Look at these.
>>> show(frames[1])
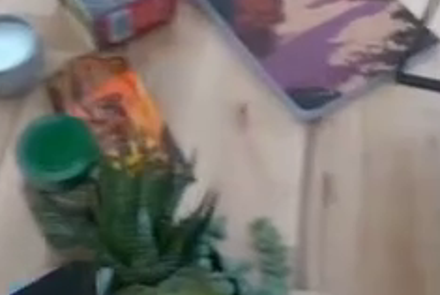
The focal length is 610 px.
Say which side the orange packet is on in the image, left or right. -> left
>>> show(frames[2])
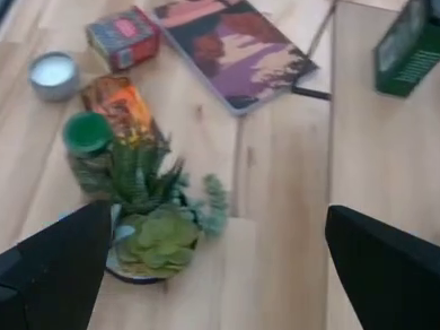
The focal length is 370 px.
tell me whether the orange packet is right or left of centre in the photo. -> left
